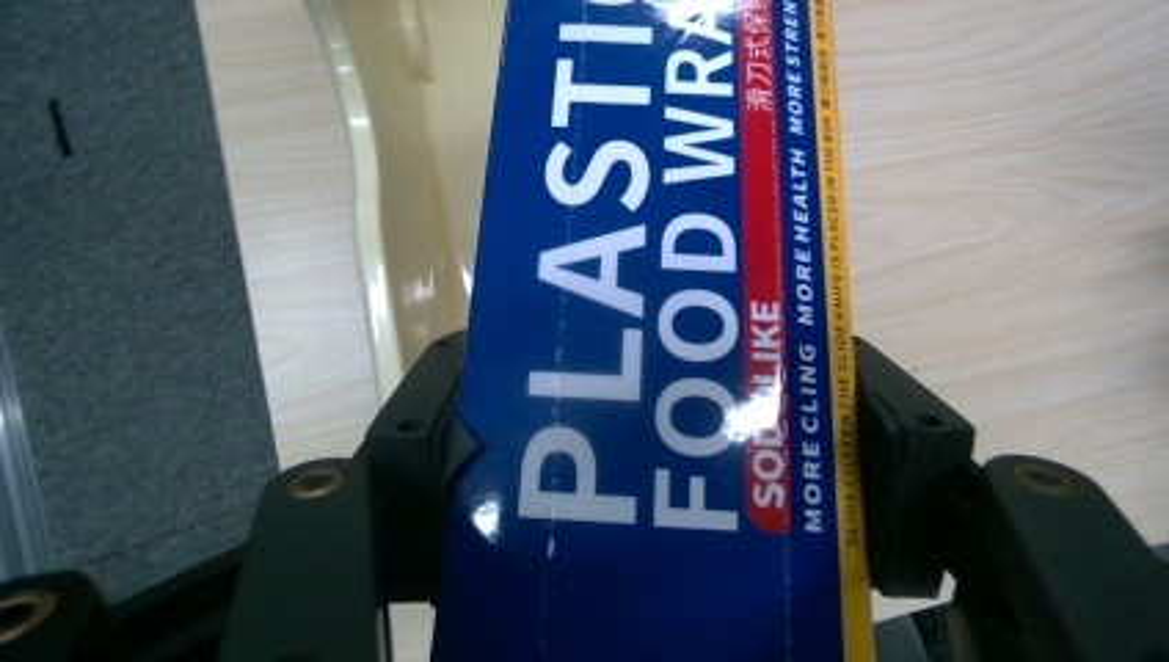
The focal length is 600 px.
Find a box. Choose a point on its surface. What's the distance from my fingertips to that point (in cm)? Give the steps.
Where the fingertips would meet: at (635, 371), depth ≈ 11.4 cm
Box: at (654, 530), depth ≈ 7.6 cm
Forward = object depth − fingertip depth = 7.6 − 11.4 = -3.8 cm
Right of the fingertips ≈ -0.1 cm
Down from the fingertips ≈ 1.8 cm
Straight-line distance = √(forward² + right² + down²) = √((-3.8)² + (-0.1)² + 1.8²) = 4.2 cm
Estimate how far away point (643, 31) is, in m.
0.097
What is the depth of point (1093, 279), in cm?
41.4
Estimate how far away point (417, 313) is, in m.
0.252
